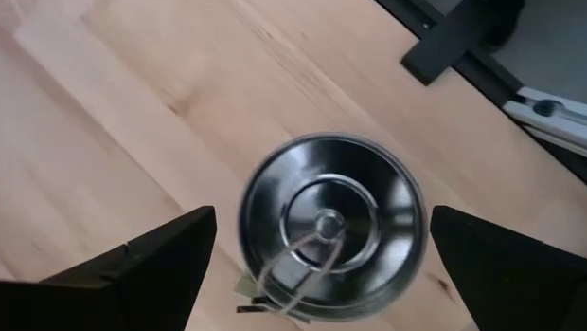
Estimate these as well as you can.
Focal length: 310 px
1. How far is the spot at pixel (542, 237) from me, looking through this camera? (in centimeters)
About 19.2 cm.
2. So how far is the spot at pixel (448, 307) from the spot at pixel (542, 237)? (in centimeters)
About 7.6 cm.
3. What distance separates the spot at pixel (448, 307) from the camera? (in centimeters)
About 20.0 cm.
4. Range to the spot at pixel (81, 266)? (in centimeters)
About 6.6 cm.
